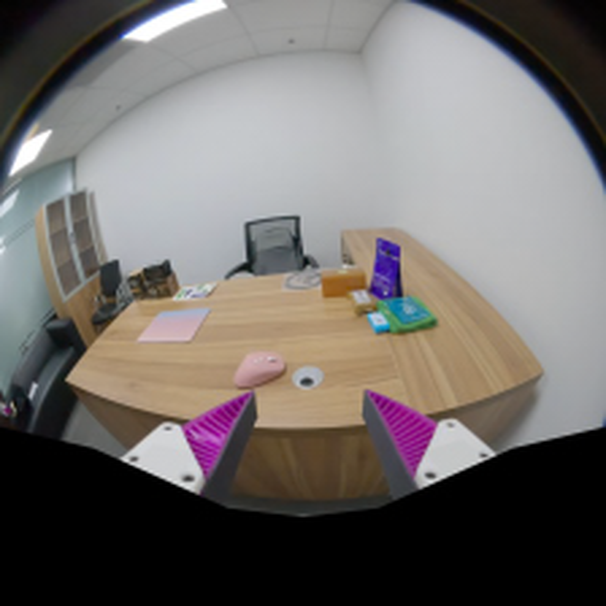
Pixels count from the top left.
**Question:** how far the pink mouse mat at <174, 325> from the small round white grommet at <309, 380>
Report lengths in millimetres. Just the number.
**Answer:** 549

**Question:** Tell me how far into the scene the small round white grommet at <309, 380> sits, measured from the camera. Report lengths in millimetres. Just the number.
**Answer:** 498

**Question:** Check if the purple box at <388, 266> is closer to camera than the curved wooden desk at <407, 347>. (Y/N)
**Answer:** N

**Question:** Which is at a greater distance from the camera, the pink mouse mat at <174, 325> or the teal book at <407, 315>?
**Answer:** pink mouse mat

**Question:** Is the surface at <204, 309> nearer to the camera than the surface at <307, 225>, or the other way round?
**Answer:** surface at <204, 309>

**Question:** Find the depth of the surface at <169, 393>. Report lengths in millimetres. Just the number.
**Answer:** 479

